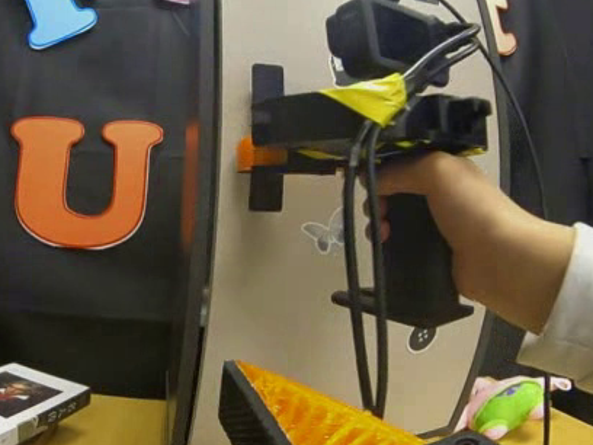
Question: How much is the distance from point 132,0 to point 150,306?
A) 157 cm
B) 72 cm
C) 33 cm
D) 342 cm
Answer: B)

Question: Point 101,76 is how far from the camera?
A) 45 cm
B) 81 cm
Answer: B)

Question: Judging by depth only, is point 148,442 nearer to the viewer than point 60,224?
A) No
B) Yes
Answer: B)

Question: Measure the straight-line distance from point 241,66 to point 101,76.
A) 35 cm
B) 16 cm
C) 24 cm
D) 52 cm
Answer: D)

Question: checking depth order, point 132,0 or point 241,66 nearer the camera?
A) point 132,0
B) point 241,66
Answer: B)

